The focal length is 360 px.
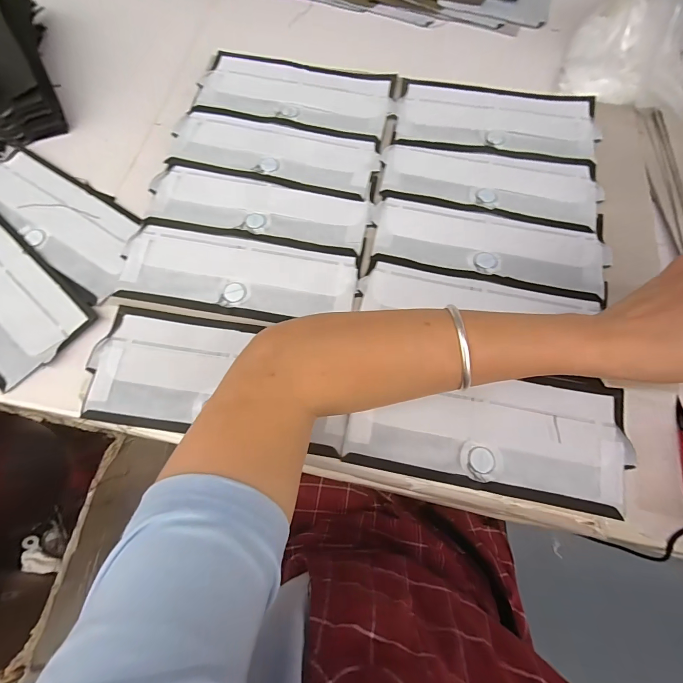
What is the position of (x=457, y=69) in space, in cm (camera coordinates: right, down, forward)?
(16.0, -37.5, 49.7)

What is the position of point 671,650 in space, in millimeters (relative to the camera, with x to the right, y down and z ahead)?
(461, 432, 502)

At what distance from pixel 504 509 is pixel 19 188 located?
1.992 ft

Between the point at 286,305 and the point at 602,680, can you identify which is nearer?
the point at 286,305

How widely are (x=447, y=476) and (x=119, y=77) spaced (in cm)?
63.5

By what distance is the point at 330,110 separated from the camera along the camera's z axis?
434 mm

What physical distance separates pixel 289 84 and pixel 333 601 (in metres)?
0.538

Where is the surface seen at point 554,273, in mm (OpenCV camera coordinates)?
(215, -69, 362)

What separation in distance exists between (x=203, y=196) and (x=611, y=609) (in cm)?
83.9

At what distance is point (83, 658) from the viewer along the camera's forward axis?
131mm

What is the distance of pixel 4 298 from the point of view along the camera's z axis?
36.7cm

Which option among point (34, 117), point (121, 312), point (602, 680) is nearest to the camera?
point (121, 312)

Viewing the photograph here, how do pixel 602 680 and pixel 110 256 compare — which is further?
pixel 602 680

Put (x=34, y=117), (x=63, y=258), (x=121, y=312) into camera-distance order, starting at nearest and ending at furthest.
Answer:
(x=121, y=312) < (x=63, y=258) < (x=34, y=117)

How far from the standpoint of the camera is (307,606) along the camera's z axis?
0.230 m

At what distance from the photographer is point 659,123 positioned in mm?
437

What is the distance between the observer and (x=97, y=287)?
0.380 meters

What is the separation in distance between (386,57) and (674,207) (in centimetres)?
41.8

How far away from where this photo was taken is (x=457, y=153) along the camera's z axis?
0.413 metres

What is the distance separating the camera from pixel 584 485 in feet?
0.981

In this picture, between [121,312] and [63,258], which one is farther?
[63,258]

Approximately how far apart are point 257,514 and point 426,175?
0.379 m

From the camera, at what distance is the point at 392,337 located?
0.756ft
